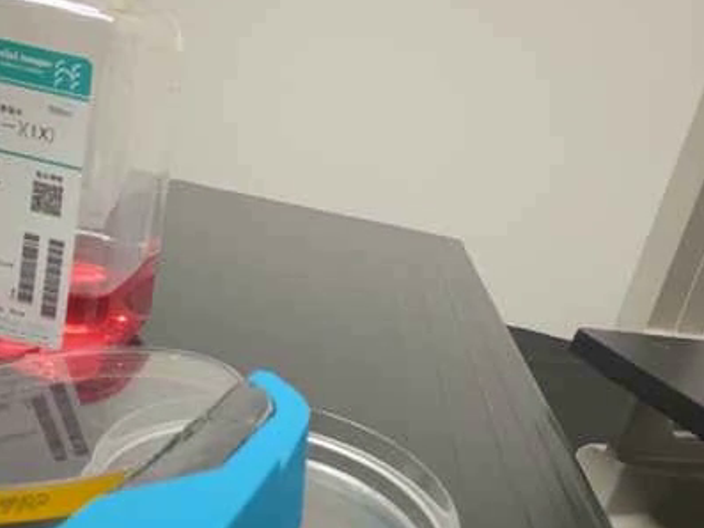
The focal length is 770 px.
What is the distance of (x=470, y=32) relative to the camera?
92.5 centimetres

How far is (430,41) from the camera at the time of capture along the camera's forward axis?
3.057ft

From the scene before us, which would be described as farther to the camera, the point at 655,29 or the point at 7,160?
the point at 655,29

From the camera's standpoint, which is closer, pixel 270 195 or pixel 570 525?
pixel 570 525

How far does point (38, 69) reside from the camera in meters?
0.22

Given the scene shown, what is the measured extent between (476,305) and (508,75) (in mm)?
548

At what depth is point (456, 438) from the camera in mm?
274

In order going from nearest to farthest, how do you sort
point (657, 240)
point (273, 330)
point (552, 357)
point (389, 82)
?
point (273, 330) < point (657, 240) < point (552, 357) < point (389, 82)

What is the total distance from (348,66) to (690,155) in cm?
60.0

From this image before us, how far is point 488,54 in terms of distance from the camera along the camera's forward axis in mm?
929

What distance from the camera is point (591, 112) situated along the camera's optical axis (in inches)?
36.80

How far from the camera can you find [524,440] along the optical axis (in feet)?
0.93

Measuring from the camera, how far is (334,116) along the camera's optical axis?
0.96 metres

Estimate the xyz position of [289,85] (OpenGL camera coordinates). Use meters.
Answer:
(-0.077, 0.217, -0.959)

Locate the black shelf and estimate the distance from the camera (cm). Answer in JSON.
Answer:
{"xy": [437, 339], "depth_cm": 37.6}

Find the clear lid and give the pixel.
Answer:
(46,420)

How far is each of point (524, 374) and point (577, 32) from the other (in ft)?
2.17

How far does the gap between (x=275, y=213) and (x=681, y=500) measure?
336mm

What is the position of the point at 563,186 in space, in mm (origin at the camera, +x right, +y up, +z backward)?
(251, 91, -958)
